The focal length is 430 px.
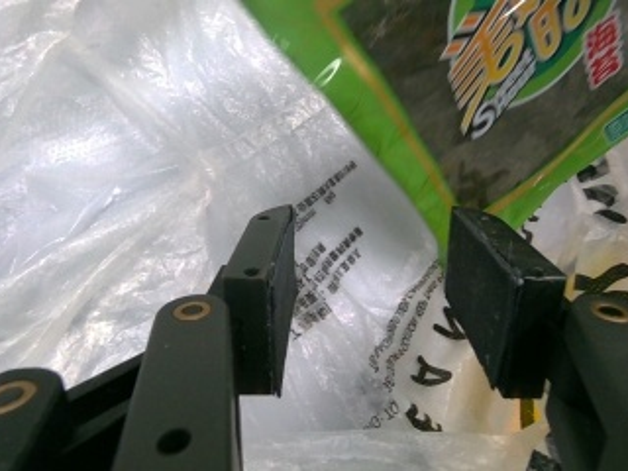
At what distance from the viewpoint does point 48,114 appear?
117 millimetres

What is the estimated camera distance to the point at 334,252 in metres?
0.139

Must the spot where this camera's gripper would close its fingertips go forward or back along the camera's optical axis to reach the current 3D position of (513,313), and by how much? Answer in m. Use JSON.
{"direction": "back", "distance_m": 0.042}

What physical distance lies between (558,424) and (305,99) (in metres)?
0.125

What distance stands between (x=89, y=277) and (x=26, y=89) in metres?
0.055

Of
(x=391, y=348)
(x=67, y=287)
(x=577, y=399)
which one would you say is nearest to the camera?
(x=577, y=399)

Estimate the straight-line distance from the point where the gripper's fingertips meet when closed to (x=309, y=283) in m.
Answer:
0.027

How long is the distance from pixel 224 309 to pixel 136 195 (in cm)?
6.5

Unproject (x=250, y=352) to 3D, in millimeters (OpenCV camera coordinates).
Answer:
(-11, 21, 75)

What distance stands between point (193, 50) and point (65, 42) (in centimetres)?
3.8

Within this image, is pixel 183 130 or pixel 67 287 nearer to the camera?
pixel 67 287

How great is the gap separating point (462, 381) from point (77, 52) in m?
0.159

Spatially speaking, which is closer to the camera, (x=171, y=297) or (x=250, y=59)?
(x=171, y=297)

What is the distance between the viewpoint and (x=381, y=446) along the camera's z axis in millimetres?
114

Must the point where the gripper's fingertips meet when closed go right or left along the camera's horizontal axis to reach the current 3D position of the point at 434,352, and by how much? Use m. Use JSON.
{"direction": "right", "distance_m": 0.027}

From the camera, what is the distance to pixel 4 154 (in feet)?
0.360

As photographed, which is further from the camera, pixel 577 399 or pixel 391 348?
pixel 391 348

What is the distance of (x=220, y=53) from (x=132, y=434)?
0.136m

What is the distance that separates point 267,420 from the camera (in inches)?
4.36

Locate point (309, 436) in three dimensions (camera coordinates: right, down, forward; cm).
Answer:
(-0.1, 5.3, 11.2)

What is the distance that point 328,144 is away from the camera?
156mm

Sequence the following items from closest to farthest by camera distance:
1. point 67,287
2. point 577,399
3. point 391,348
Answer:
1. point 577,399
2. point 67,287
3. point 391,348

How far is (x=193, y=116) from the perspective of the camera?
137mm

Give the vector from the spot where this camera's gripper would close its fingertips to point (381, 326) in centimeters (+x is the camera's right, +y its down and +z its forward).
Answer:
(0.7, 2.7, 2.3)

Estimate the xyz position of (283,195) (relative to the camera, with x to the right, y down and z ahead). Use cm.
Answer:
(-1.0, -1.3, 14.2)

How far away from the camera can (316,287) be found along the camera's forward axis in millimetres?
129

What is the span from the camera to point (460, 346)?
0.148m
